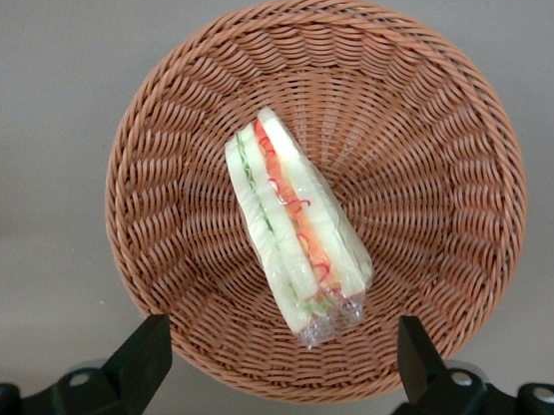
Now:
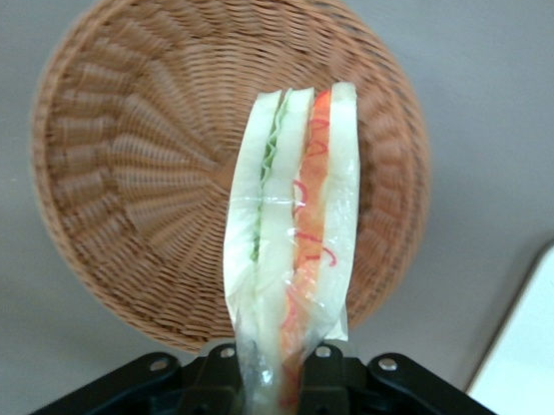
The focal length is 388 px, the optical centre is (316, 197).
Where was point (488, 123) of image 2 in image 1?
[534, 58]
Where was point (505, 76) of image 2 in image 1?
[533, 7]
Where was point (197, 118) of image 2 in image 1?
hidden
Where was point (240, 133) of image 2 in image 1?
hidden
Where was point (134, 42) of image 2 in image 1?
[173, 123]
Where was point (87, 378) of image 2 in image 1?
out of view
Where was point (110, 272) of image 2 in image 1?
[229, 354]
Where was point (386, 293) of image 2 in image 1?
[514, 263]
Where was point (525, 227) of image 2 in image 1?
out of view
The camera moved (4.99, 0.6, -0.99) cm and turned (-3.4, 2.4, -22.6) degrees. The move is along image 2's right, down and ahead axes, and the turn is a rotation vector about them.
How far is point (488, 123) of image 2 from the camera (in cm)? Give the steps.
Same point in image 1: (534, 58)
Lens distortion: small
Corrected for the turn = (534, 58) rotated by (3.4, -2.4, 22.6) degrees = (557, 127)
Shift in x = 557 - 488 = 69 px
Pixels from centre = 557 - 316 = 241 px
Depth = (focal length * move right - pixels from centre * move ahead) / shift = (388 * 4.99 - 241 * (-0.99)) / 69 = (1936.12 - (-238.59)) / 69 = 2174.71 / 69 = 31.5 cm
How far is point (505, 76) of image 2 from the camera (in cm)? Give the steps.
Same point in image 1: (533, 7)
Lens distortion: small
Corrected for the turn = (533, 7) rotated by (3.4, -2.4, 22.6) degrees = (577, 80)
Shift in x = 577 - 505 = 72 px
Pixels from centre = 577 - 316 = 261 px
Depth = (focal length * move right - pixels from centre * move ahead) / shift = (388 * 4.99 - 261 * (-0.99)) / 72 = (1936.12 - (-258.39)) / 72 = 2194.51 / 72 = 30.5 cm
